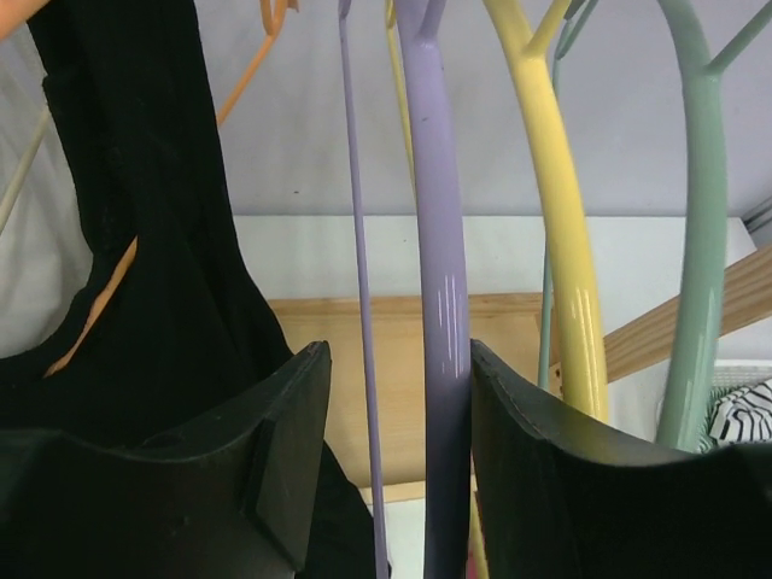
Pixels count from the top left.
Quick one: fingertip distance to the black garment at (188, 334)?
approx 0.132 meters
